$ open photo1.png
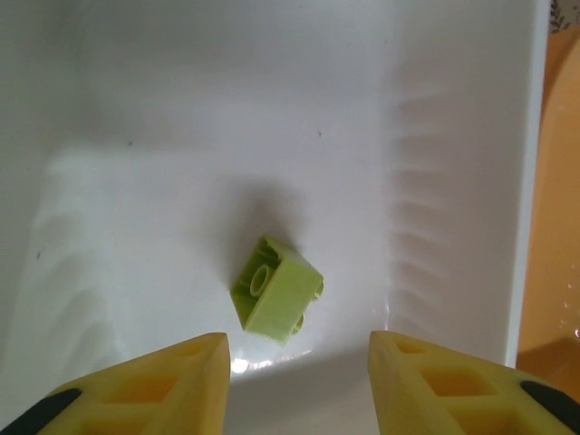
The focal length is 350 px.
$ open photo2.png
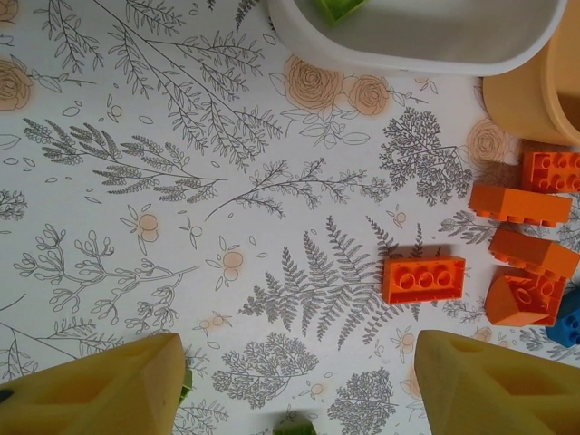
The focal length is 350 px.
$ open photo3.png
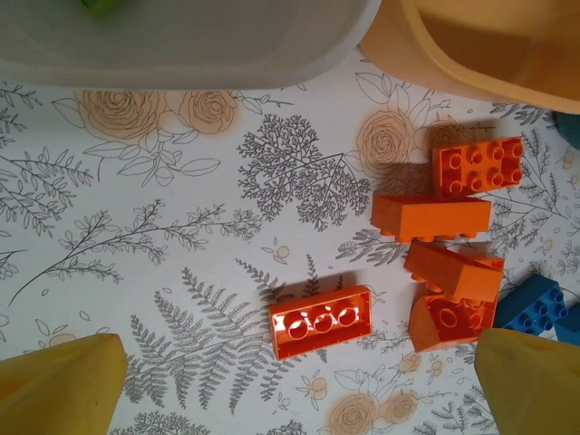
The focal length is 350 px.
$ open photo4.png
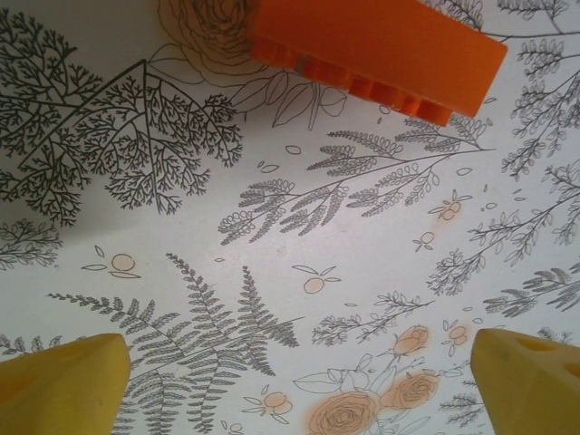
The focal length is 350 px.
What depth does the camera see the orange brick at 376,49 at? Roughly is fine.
It's 3 in away.

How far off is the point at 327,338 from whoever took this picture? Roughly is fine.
I'd say 6 in.

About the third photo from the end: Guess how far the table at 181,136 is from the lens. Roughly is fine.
Close to 8 in.

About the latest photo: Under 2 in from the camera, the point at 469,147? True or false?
False.

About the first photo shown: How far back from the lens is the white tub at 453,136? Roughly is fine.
Estimated at 5 in.

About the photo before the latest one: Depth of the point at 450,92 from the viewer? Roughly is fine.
8 in, roughly.

